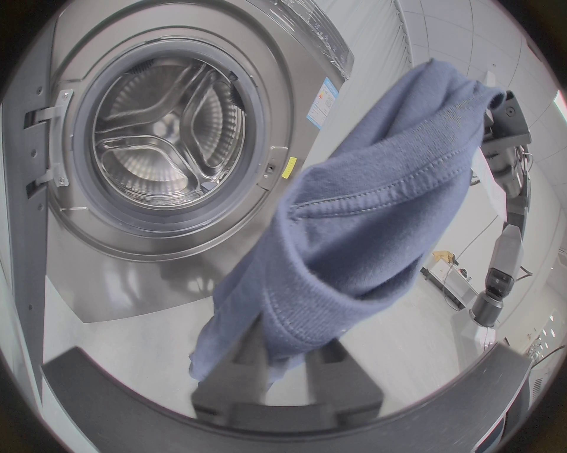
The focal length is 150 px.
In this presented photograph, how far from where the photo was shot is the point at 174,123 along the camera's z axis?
335mm

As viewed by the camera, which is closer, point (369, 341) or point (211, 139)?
point (211, 139)

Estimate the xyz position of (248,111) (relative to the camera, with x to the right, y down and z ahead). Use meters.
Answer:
(-0.062, -0.200, 0.227)

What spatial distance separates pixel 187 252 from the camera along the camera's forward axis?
30.2 centimetres

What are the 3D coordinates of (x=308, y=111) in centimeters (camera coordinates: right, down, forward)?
(5.4, -24.7, 28.2)

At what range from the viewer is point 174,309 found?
37.7 cm

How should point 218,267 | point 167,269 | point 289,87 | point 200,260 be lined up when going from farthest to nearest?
point 218,267 → point 200,260 → point 167,269 → point 289,87

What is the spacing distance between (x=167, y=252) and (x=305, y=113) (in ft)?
1.353

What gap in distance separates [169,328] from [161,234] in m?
0.310

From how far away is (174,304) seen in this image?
36.0 cm

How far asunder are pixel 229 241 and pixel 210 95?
0.450 meters

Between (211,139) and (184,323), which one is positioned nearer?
(184,323)

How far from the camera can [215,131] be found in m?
0.447

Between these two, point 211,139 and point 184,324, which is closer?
point 184,324

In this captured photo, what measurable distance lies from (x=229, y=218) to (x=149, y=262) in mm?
195

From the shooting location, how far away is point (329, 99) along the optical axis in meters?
0.288

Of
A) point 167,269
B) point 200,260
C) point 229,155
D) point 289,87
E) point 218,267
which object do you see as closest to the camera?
point 289,87

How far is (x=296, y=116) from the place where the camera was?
0.276 m

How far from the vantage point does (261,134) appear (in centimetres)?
25.8

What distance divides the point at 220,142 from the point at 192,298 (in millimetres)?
529

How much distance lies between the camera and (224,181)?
0.344 m

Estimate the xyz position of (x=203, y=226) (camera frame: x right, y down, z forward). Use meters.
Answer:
(-0.166, 0.002, 0.299)

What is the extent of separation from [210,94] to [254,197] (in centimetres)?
37.5
